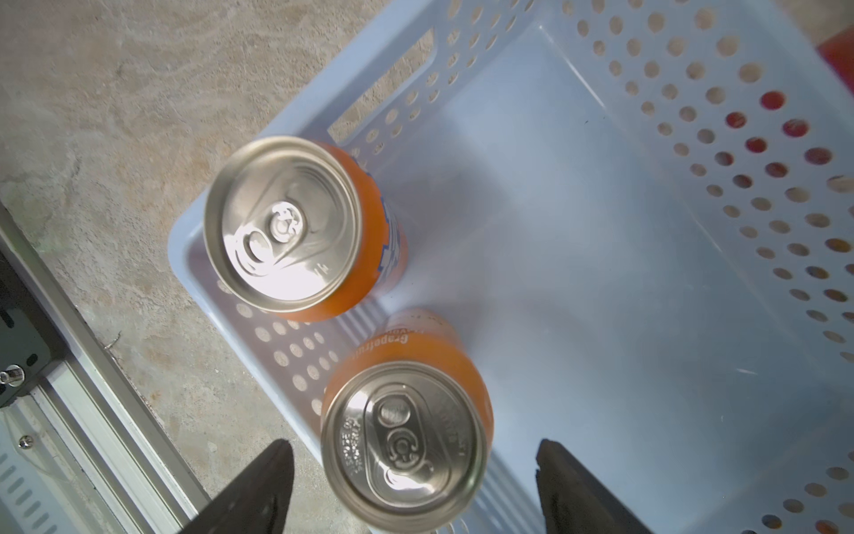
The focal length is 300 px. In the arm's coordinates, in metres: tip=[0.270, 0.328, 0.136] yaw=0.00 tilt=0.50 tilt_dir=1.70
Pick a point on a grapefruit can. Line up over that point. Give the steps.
Grapefruit can: pixel (407, 435)
Spot straight below the gripper: (416, 449)
Error right in the picture ≈ -0.003 m
Error up in the picture ≈ 0.004 m
Picture right, in the arm's axes = (cos(yaw), sin(yaw)) = (cos(0.00), sin(0.00)) = (1.000, 0.000)
Picture up, in the arm's axes = (-sin(yaw), cos(yaw)) = (0.000, 1.000)
Move = error right × picture right + error up × picture up = -0.003 × (1.000, 0.000) + 0.004 × (0.000, 1.000) = (-0.003, 0.004) m
Target = tip + move = (0.270, 0.328) + (-0.003, 0.004) = (0.267, 0.332) m
Length of the move = √((-0.003)² + 0.004²) = 0.005 m
Already lined up (within 0.02 m)? 0.005 < 0.02, so yes
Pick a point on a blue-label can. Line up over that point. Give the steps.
Blue-label can: pixel (282, 222)
Spot straight below the gripper: (416, 449)
Error right in the picture ≈ -0.046 m
Error up in the picture ≈ 0.069 m
Picture right, in the arm's axes = (cos(yaw), sin(yaw)) = (cos(0.00), sin(0.00)) = (1.000, 0.000)
Picture up, in the arm's axes = (-sin(yaw), cos(yaw)) = (0.000, 1.000)
Move = error right × picture right + error up × picture up = -0.046 × (1.000, 0.000) + 0.069 × (0.000, 1.000) = (-0.046, 0.069) m
Target = tip + move = (0.270, 0.328) + (-0.046, 0.069) = (0.224, 0.397) m
Length of the move = √((-0.046)² + 0.069²) = 0.083 m
Already lined up (within 0.02 m)? 0.083 ≥ 0.02, so no
